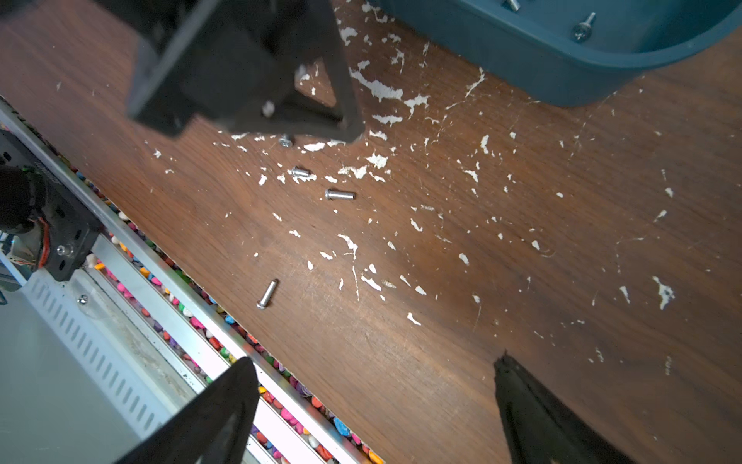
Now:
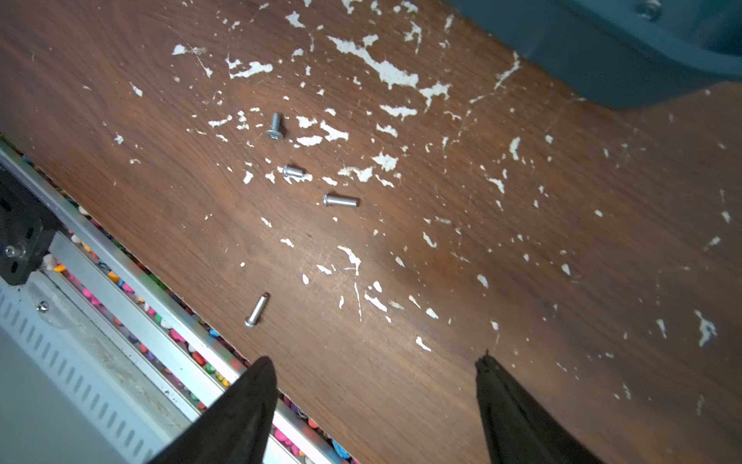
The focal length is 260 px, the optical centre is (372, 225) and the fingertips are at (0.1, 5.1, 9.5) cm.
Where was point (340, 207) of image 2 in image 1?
[340, 201]
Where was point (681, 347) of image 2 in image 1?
[644, 311]
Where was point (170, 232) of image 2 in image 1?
[195, 230]
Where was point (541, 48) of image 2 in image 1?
[497, 64]
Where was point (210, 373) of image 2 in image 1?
[225, 357]
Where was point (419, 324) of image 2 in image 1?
[410, 300]
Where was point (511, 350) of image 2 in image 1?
[492, 321]
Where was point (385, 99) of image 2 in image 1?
[376, 110]
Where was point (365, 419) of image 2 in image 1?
[363, 394]
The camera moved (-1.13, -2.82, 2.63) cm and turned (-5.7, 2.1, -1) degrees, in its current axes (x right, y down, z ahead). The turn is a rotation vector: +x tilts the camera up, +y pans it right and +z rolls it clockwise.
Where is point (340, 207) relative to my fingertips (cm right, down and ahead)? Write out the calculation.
Same point in image 1: (340, 201)
Lens distortion: small
With the camera's turn undone = (340, 201) rotated by (5.7, -2.1, 1) degrees = (330, 174)
Shift in y = 174 - 207 = -33 px
Pixels from centre = 174 - 225 = -51 px
Depth = (focal length × move down - pixels from centre × move ahead) / shift = (260 × (-2.82) - (-51) × 2.63) / (-33) = (-733.2 - (-134.13)) / (-33) = -599.07 / (-33) = 18.2 cm
Right of the camera = (x - centre x) × depth / focal length = (340 - 372) × 18.2 / 260 = -2.2 cm
Down from the camera = (y - centre y) × depth / focal length = (207 - 225) × 18.2 / 260 = -1.3 cm
Offset = (right, down, depth) - fingertips = (-2.2, -1.3, 18.2) - (0.1, 5.1, 9.5) = (-2.3, -6.4, 8.7) cm
Would closing now pinch that exact spot? no
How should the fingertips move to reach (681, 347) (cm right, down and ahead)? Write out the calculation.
Same point in image 1: (644, 311)
Lens distortion: small
With the camera's turn undone = (644, 311) rotated by (5.7, -2.1, 1) degrees = (617, 285)
Shift in x = 617 - 681 = -64 px
Pixels from centre = 617 - 372 = 245 px
Depth = (focal length × move right - pixels from centre × move ahead) / shift = (260 × (-1.13) - 245 × 2.63) / (-64) = (-293.8 - 644.35) / (-64) = -938.15 / (-64) = 14.7 cm
Right of the camera ≈ 17.5 cm
Down from the camera ≈ 6.5 cm
Offset = (right, down, depth) - fingertips = (17.5, 6.5, 14.7) - (0.1, 5.1, 9.5) = (17.4, 1.4, 5.2) cm
Would closing now pinch that exact spot? no
